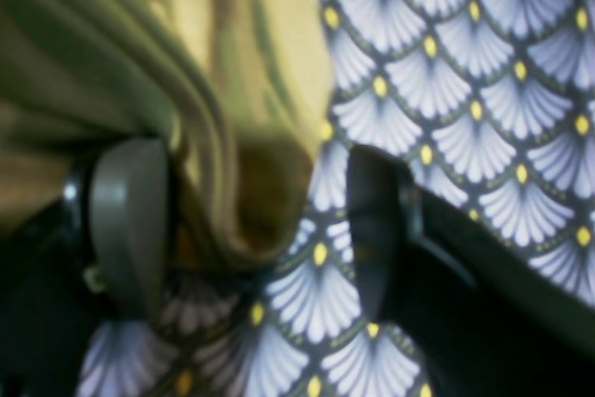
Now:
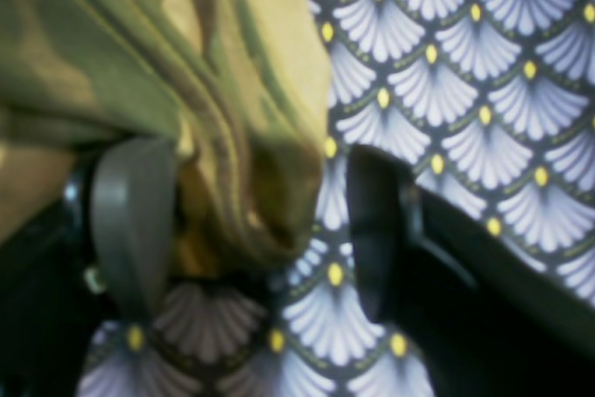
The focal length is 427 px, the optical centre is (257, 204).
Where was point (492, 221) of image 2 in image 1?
[472, 213]
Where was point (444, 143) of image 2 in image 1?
[434, 135]
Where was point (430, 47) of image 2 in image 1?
[429, 39]
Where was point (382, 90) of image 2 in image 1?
[379, 79]
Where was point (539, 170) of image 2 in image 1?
[520, 167]
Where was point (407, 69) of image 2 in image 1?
[404, 59]
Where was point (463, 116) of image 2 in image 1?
[454, 109]
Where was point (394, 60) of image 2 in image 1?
[393, 50]
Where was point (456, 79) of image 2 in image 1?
[451, 73]
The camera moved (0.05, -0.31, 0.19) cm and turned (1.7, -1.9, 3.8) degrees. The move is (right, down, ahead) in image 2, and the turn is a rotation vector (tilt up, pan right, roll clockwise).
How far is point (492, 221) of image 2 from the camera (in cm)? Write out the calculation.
Match in image 1: (472, 213)
Lens distortion: small
Corrected for the turn = (472, 213) rotated by (-1.7, 1.9, -3.8) degrees = (491, 211)
Disparity in y = 211 − 221 = -10 px
Pixels from centre = 211 − 204 = 7 px
Depth = (focal length × move down − pixels from centre × move ahead) / disparity = (427 × (-0.31) − 7 × 0.19) / (-10) = (-132.37 − 1.33) / (-10) = -133.7 / (-10) = 13.4 cm
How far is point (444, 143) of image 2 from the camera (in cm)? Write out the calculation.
Match in image 1: (434, 135)
Lens distortion: small
Corrected for the turn = (434, 135) rotated by (-1.7, 1.9, -3.8) degrees = (445, 135)
Disparity in y = 135 − 143 = -8 px, too small to triangulate
Depth ≈ 14.0 cm
